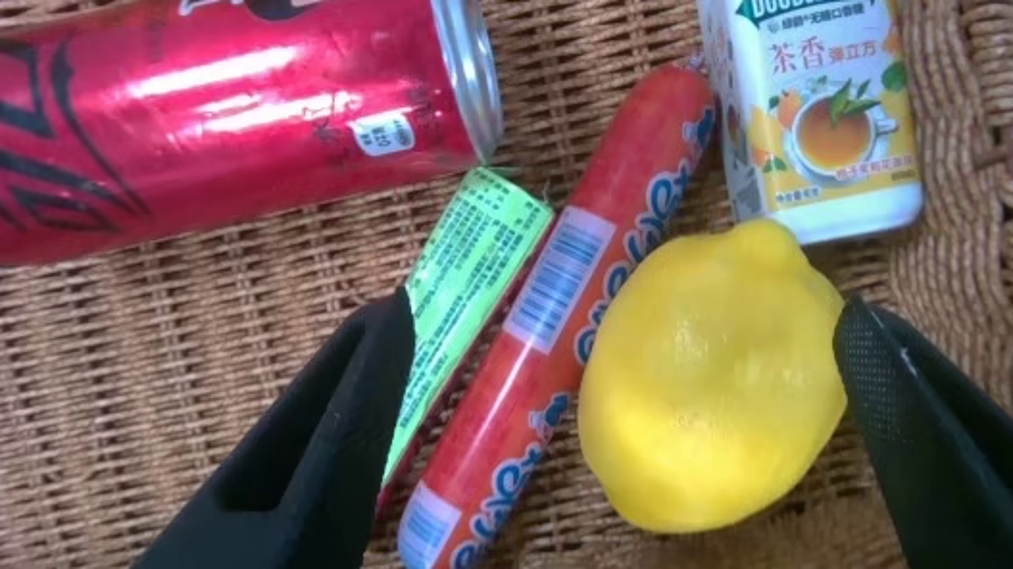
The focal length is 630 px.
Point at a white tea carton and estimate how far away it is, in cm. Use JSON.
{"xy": [810, 112], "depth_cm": 16.2}
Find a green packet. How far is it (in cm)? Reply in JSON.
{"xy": [462, 266], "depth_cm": 18.5}
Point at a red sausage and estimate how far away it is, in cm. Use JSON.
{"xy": [552, 323], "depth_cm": 17.8}
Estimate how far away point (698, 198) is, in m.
0.202
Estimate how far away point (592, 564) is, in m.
0.196
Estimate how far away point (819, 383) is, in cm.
14.4
